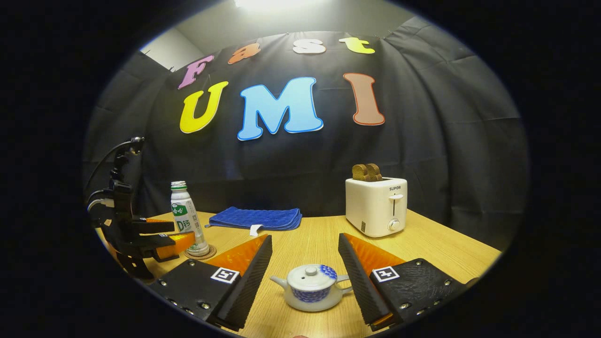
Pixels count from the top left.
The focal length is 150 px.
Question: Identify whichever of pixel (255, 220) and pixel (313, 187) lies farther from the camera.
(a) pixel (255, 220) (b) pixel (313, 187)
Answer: b

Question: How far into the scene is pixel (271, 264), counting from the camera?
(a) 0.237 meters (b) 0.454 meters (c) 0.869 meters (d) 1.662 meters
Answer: a

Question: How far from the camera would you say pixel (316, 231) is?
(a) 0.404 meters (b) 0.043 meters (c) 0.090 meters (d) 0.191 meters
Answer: a

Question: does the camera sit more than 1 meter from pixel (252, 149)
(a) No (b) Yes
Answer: a

